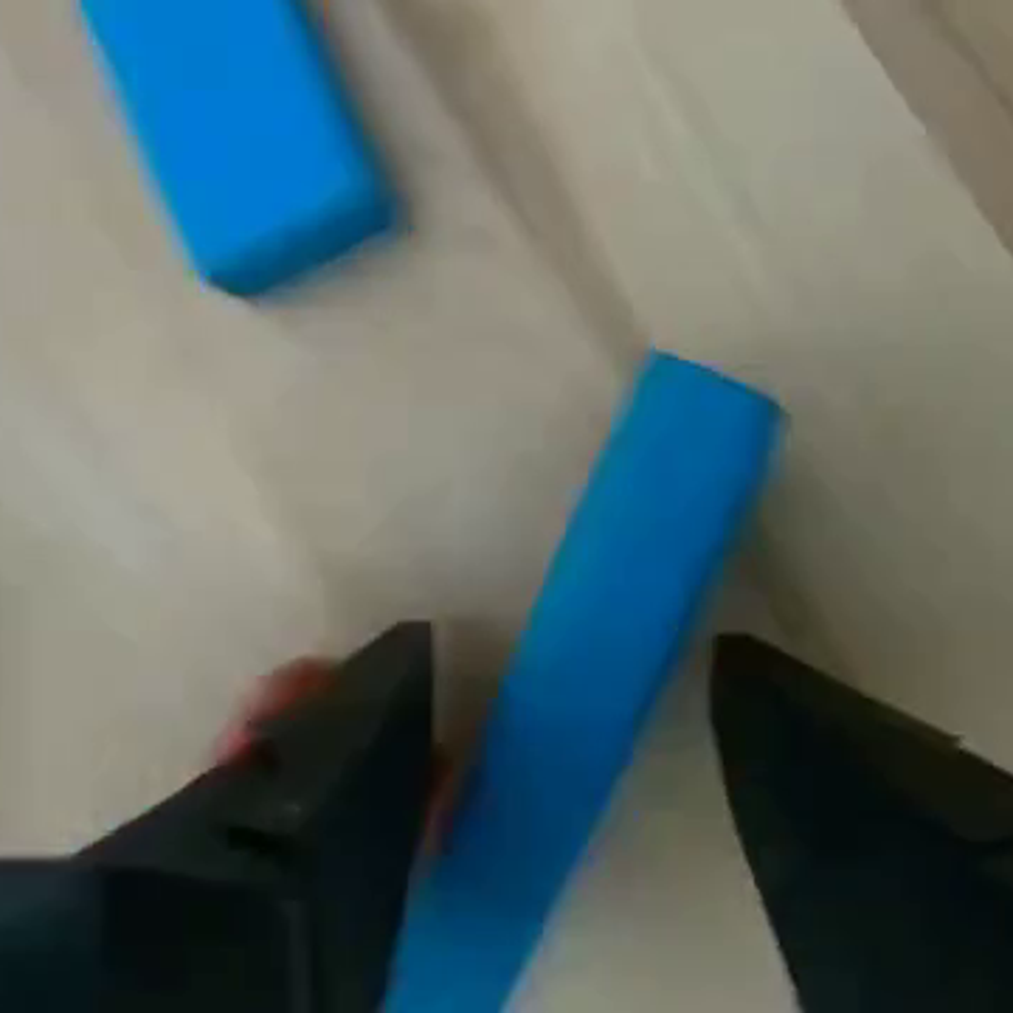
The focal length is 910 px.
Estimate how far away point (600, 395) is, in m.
0.11
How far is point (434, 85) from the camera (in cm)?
11.4
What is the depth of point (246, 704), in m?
0.12
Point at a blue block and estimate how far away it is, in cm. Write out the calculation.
Pixel: (232, 94)
Edge pixels: (147, 159), (336, 71)
Apparent size = sqrt((336 - 147)^2 + (159 - 71)^2) = 208 px
Physical size ≈ 2.4 cm
Depth = focal length * physical size / apparent size = 910 * 2.4 / 208 = 10.5 cm
